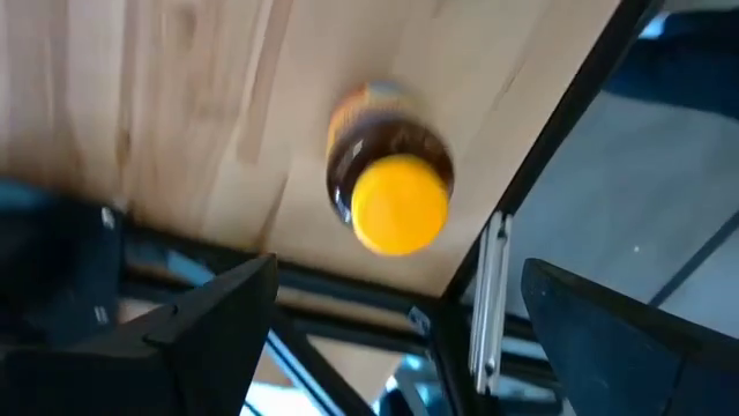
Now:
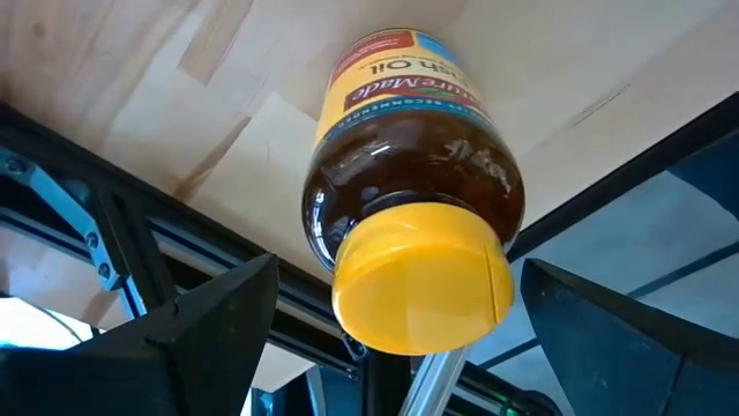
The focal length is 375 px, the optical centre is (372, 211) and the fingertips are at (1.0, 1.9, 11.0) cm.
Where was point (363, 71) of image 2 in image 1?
[341, 114]
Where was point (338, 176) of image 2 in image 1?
[340, 173]
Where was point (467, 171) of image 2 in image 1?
[412, 147]
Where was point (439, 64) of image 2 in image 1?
[383, 95]
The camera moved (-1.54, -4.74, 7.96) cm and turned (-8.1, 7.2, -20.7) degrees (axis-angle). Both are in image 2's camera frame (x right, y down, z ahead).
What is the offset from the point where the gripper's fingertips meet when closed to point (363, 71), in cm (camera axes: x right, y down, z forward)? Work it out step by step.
In image 1: (341, 114)
Lens distortion: small
Corrected for the turn = (341, 114) rotated by (8.1, -7.2, 20.7) degrees = (340, 40)
Disparity in y = 40 - 71 = -31 px
Pixels from centre = 40 - 211 = -171 px
Depth = (focal length × move down - pixels from centre × move ahead) / disparity = (375 × (-4.74) - (-171) × 7.96) / (-31) = (-1777.5 - (-1361.16)) / (-31) = -416.34 / (-31) = 13.4 cm
Right of the camera = (x - centre x) × depth / focal length = (363 - 372) × 13.4 / 375 = -0.3 cm
Down from the camera = (y - centre y) × depth / focal length = (71 - 211) × 13.4 / 375 = -5.0 cm
Offset = (right, down, depth) - fingertips = (-0.3, -5.0, 13.4) - (1.0, 1.9, 11.0) = (-1.3, -6.9, 2.4) cm
Is that point where the fingertips would close? no
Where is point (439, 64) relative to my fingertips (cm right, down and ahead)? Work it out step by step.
In image 1: (383, 95)
Lens distortion: small
Corrected for the turn = (383, 95) rotated by (8.1, -7.2, 20.7) degrees = (388, 39)
Disparity in x = 388 - 439 = -51 px
Pixels from centre = 388 - 372 = 16 px
Depth = (focal length × move right - pixels from centre × move ahead) / disparity = (375 × (-1.54) - 16 × 7.96) / (-51) = (-577.5 - 127.36) / (-51) = -704.86 / (-51) = 13.8 cm
Right of the camera = (x - centre x) × depth / focal length = (439 - 372) × 13.8 / 375 = 2.5 cm
Down from the camera = (y - centre y) × depth / focal length = (64 - 211) × 13.8 / 375 = -5.4 cm
Offset = (right, down, depth) - fingertips = (2.5, -5.4, 13.8) - (1.0, 1.9, 11.0) = (1.5, -7.3, 2.8) cm
Is that point where the fingertips would close? no
